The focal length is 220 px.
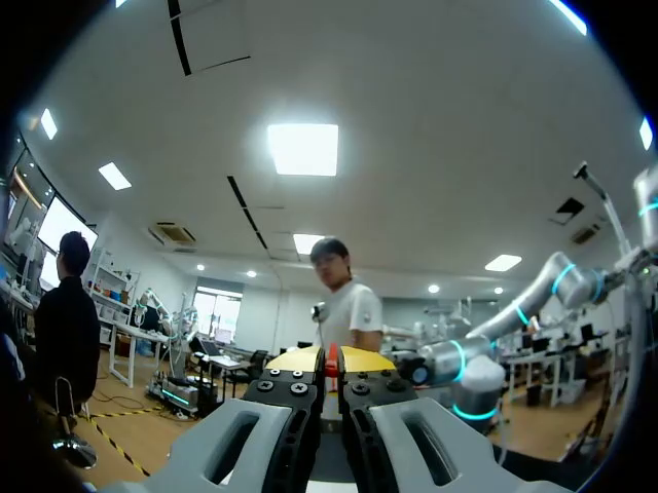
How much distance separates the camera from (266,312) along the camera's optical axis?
485.1 centimetres

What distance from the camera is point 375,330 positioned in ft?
2.412

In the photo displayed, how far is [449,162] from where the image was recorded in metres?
1.725

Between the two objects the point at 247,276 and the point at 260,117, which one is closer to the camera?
the point at 260,117

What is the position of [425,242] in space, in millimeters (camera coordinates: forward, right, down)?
(3059, 1366, -162)

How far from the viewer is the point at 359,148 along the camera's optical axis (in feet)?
5.713

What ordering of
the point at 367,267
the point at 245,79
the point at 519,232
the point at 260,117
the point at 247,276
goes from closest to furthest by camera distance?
1. the point at 245,79
2. the point at 260,117
3. the point at 519,232
4. the point at 367,267
5. the point at 247,276

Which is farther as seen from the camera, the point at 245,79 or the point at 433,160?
the point at 433,160

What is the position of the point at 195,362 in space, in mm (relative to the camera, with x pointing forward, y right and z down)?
(3672, -3044, 2398)

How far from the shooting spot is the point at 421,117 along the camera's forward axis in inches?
53.98

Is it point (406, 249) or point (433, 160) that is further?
point (406, 249)

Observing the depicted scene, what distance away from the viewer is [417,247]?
125.56 inches

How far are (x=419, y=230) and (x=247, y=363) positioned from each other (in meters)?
2.846

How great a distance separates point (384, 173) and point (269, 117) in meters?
1.172

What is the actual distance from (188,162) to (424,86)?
235.2 centimetres

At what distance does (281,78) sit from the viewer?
1.149 m

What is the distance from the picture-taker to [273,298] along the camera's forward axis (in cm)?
499.5

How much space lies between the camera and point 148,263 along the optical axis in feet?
11.580

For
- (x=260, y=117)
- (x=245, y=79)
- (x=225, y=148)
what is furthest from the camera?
(x=225, y=148)

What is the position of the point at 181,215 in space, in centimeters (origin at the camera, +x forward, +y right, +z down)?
(273.2, -234.6, -59.6)

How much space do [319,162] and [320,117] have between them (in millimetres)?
443

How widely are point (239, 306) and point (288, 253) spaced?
2309 mm

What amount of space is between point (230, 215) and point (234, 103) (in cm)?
171.7
